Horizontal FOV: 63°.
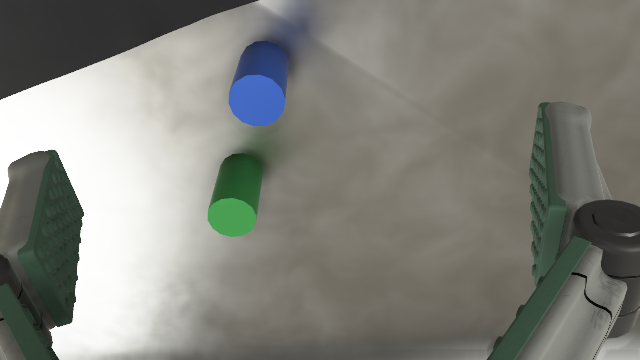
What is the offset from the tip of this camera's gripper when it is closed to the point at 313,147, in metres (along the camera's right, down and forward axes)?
(0.003, -0.013, 0.146)

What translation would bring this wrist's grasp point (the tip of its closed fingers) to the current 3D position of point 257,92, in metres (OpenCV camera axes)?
(-0.021, -0.034, 0.078)

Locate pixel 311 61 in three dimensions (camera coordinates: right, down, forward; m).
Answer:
(-0.004, -0.062, 0.275)

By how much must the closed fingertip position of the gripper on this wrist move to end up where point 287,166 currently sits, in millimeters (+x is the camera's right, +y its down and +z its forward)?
(-13, -2, 153)

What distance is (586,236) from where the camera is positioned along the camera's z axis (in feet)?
0.329

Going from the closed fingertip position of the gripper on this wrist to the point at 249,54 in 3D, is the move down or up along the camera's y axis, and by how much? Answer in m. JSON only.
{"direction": "up", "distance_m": 0.055}

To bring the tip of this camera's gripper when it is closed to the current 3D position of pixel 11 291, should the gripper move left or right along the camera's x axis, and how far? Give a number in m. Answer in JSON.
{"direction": "left", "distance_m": 0.055}

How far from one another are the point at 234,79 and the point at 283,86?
23 millimetres

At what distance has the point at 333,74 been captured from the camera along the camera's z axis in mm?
279

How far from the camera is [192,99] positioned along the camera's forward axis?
28.7 cm

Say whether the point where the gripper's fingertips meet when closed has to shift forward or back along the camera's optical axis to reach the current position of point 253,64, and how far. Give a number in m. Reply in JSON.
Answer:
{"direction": "forward", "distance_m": 0.084}

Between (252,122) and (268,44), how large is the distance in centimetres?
4.7

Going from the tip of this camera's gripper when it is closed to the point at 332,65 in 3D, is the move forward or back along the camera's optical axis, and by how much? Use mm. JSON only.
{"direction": "forward", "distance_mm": 119}

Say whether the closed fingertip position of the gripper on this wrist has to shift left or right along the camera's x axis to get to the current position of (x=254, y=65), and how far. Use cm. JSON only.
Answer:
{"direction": "left", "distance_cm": 2.3}

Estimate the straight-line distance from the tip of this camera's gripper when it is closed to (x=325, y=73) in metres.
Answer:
0.132

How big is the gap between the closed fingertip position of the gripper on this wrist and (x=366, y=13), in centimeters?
13.3

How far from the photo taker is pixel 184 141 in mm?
301

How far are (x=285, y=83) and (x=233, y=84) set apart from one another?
2.7 cm

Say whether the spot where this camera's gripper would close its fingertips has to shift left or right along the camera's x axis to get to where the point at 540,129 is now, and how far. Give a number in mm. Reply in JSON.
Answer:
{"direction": "right", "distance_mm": 67}

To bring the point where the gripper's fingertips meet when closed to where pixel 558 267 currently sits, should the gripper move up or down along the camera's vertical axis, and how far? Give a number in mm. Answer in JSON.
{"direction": "down", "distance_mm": 22}
